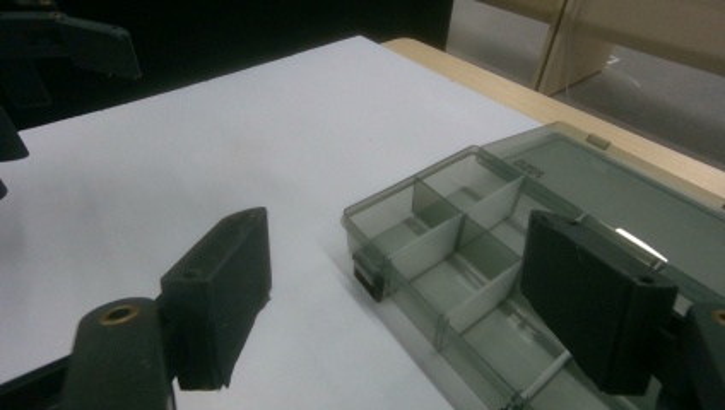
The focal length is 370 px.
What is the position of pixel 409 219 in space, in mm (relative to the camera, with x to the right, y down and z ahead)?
(38, 12, 296)

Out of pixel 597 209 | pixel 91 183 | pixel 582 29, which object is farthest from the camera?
pixel 582 29

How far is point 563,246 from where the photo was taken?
80 millimetres

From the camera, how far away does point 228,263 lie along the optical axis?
6.2 cm

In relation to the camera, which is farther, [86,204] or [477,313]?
[86,204]

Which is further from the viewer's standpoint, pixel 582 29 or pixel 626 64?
pixel 626 64

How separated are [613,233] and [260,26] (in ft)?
2.021

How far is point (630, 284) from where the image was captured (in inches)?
2.50

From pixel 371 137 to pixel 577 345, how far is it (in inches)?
12.74

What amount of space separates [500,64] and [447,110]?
6.223ft

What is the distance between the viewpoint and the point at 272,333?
230mm

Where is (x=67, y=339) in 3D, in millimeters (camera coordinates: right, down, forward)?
(-182, 83, 228)

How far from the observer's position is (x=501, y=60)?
6.870 ft

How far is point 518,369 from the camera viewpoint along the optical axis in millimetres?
212

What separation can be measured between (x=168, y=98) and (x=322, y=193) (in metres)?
0.261

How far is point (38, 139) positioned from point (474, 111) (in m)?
0.465

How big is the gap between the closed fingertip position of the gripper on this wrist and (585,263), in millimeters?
53

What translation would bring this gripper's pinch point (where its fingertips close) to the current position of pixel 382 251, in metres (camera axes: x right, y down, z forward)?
(0.003, 0.021, 0.110)

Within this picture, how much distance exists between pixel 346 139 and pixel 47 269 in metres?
0.266

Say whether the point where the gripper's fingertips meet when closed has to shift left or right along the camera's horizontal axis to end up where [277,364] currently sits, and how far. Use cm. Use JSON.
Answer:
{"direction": "left", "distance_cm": 5.8}

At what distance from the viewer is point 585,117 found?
0.449m

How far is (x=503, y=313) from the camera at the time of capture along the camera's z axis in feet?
0.777

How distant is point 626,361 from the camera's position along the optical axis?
0.217 feet

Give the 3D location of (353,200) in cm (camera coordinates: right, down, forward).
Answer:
(-0.7, -0.4, 31.6)

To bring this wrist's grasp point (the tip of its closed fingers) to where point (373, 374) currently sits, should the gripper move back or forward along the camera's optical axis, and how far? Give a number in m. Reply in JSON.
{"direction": "forward", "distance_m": 0.099}

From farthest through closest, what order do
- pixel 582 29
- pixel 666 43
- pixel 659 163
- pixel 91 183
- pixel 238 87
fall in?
pixel 582 29 → pixel 666 43 → pixel 238 87 → pixel 659 163 → pixel 91 183

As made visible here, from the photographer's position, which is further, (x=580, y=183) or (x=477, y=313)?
(x=580, y=183)
